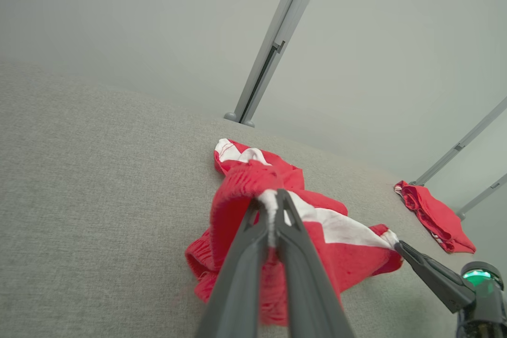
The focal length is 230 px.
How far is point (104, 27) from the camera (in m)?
0.542
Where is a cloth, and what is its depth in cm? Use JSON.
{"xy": [436, 215], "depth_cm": 51.2}
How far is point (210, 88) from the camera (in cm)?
70.7
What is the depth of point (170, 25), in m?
0.573
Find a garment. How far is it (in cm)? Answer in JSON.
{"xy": [358, 255], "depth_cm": 25.5}
